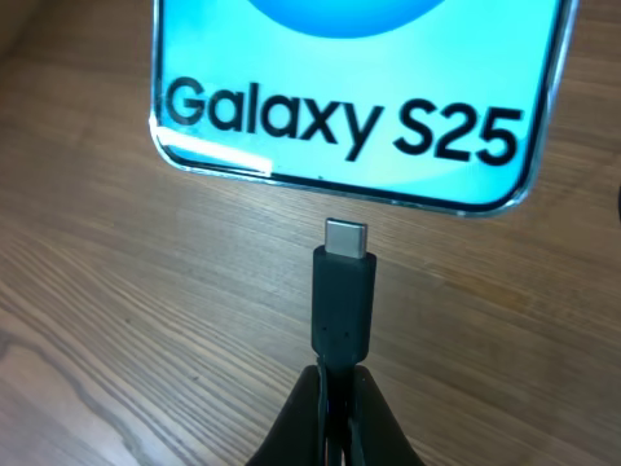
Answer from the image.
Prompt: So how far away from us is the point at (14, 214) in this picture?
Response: Approx. 55.5 centimeters.

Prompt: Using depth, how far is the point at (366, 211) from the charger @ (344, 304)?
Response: Approx. 31.0 centimeters.

